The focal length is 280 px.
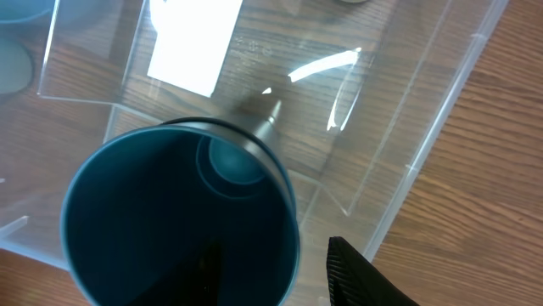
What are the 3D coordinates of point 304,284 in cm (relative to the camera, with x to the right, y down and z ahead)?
(4.3, 16.4, 34.0)

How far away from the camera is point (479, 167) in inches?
11.78

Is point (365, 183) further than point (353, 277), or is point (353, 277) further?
point (365, 183)

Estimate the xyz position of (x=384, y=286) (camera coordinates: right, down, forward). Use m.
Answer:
(0.025, 0.030, 0.060)

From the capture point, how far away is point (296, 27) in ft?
0.905

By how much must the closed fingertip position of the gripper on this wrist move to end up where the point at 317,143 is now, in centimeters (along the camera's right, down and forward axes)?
(5.3, -4.4, 20.6)

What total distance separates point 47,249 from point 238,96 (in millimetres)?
203

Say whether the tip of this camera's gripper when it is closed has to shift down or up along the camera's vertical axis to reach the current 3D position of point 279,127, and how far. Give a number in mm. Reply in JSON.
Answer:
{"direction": "up", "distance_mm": 61}

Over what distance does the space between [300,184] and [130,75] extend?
22.0cm

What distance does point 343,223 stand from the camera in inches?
12.58

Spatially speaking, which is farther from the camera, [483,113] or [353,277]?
[483,113]

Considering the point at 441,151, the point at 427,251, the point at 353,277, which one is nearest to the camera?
the point at 353,277

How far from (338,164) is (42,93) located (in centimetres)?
33.7

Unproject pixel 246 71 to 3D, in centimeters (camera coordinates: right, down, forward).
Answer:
(-2.3, -8.3, 28.6)

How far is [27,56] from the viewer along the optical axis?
0.958 feet

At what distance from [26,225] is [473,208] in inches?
16.83

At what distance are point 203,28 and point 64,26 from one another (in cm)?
14.9

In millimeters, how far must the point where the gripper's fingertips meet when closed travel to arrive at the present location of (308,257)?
257

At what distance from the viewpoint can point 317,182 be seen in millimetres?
310

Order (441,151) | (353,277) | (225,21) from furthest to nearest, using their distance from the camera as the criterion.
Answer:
(441,151)
(225,21)
(353,277)

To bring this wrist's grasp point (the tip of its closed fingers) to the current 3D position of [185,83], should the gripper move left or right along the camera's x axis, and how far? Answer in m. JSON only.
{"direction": "left", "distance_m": 0.088}

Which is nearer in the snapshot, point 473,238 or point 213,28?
point 213,28

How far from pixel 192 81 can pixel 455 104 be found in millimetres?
277

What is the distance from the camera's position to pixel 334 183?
12.18 inches

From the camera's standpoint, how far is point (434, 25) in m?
0.272

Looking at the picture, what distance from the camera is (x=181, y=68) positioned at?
0.941ft

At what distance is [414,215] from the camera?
0.314 meters
